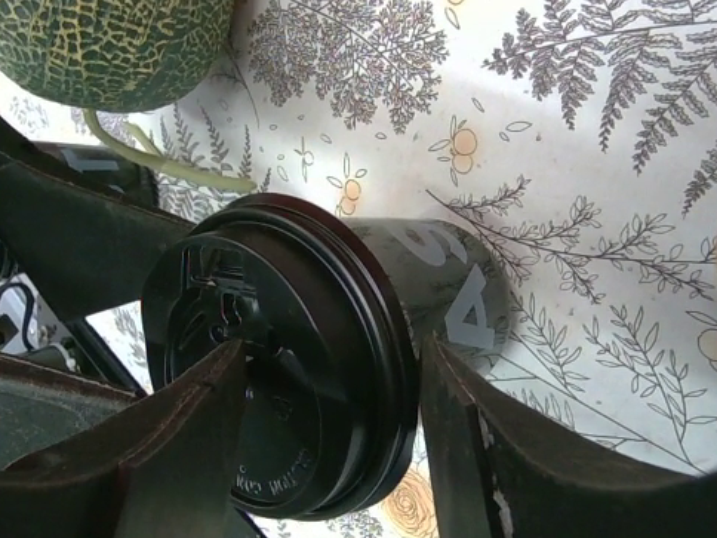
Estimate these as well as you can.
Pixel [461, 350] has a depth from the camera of 192 millimetres.
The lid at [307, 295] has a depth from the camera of 136 millimetres.
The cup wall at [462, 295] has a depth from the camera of 192 millimetres.
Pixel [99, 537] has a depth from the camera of 59 millimetres.
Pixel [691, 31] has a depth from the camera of 164 millimetres.
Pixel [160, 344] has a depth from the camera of 174 millimetres.
